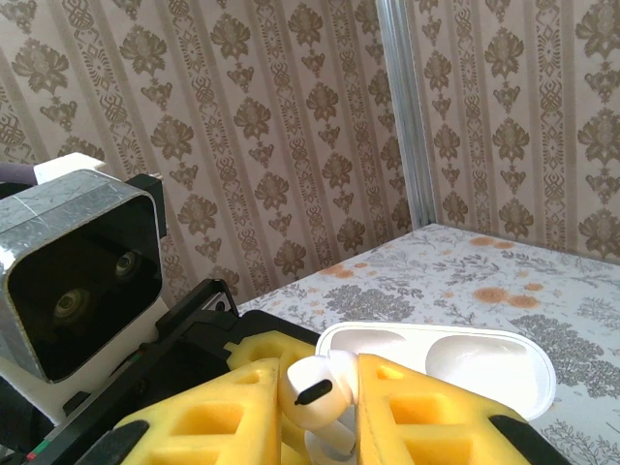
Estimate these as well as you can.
### From the camera, how far is the open case lid seen at (465, 363)?
Options: 6.9 cm | 13.6 cm | 19.0 cm | 9.6 cm
9.6 cm

### distance the open case lid seen at (465, 363) and the white earbud seen at (316, 389)
Options: 2.7 cm | 4.1 cm
4.1 cm

### What distance is the white earbud seen at (316, 389) from the camera at?
Options: 27.3 cm | 8.1 cm | 14.9 cm
8.1 cm

### what is distance of the point at (249, 273) to the camera
Options: 72.1 cm | 40.0 cm
72.1 cm

### What's the depth of the point at (261, 174) in this frame?
Options: 69.7 cm | 34.1 cm | 142.5 cm | 16.7 cm
69.7 cm

